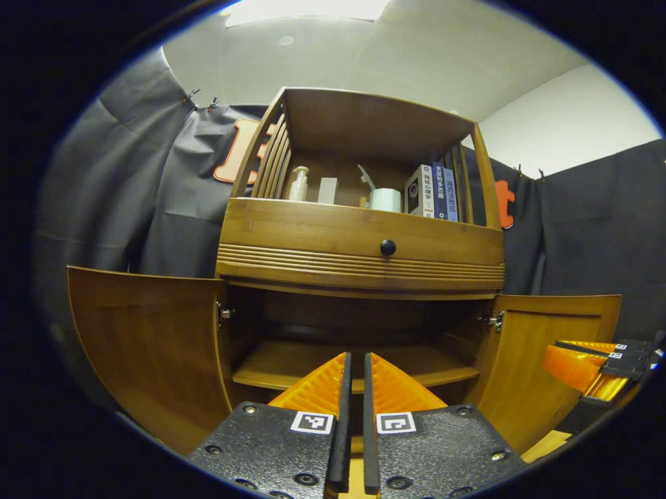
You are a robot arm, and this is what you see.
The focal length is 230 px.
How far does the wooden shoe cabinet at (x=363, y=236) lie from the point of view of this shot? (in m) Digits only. 0.337
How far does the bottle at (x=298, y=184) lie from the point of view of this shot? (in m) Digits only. 0.605
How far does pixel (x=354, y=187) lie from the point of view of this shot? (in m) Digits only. 0.745
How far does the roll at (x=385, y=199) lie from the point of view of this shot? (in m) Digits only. 0.507
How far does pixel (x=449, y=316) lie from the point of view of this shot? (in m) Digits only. 0.509
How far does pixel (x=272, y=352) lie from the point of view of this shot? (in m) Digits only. 0.515
